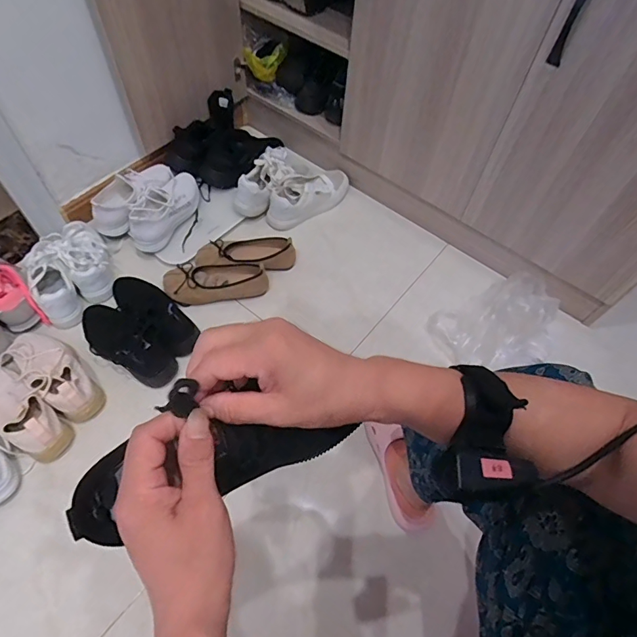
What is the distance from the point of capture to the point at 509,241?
39.33 inches

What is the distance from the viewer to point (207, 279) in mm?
982

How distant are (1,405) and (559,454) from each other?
0.919 meters

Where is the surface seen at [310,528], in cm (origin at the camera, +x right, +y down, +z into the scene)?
(-1.5, 37.9, 77.3)

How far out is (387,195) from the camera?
46.43 inches

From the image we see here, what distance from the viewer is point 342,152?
117.6 cm

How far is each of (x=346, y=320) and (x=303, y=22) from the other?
701 mm

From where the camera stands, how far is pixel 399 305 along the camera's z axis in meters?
1.029

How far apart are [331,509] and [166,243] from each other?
70.7 centimetres

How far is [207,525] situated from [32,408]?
2.404 ft

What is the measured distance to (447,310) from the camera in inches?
40.50

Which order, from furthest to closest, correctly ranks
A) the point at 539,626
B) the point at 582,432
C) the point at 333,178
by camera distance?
the point at 333,178 → the point at 539,626 → the point at 582,432

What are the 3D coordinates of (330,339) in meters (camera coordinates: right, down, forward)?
(0.027, 0.047, 0.971)

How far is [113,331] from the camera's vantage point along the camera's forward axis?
0.891 m

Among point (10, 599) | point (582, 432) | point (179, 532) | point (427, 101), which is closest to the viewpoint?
point (179, 532)

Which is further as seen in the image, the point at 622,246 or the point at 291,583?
the point at 622,246

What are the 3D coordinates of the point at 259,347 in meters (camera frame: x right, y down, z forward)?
(-0.037, 0.018, 0.266)

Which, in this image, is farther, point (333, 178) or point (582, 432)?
point (333, 178)

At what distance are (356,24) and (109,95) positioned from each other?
22.45 inches

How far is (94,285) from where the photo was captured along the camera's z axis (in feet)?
3.163

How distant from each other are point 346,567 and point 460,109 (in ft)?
2.994

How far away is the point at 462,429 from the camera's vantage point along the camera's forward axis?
0.300 meters

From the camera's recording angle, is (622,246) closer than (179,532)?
No
